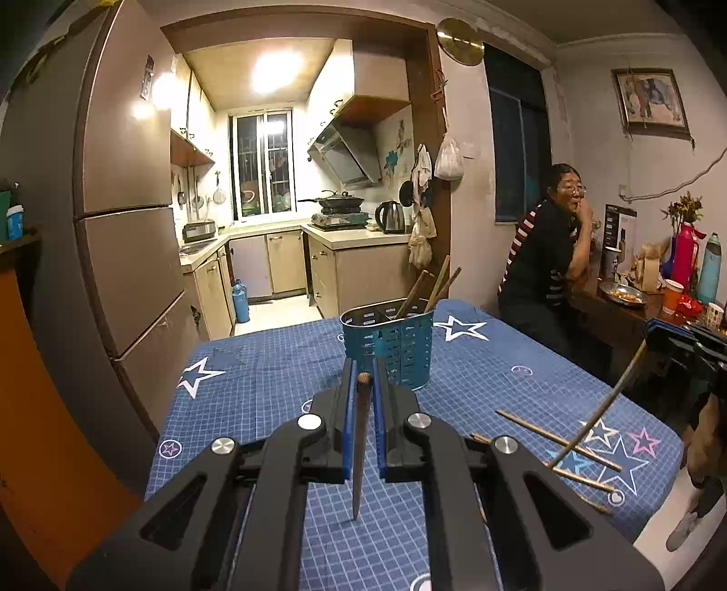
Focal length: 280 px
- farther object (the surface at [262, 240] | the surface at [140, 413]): surface at [262, 240]
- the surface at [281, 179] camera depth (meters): 3.09
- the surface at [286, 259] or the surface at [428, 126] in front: surface at [428, 126]
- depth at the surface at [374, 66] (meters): 1.22
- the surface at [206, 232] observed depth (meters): 2.52
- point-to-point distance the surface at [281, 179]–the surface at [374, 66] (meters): 2.16
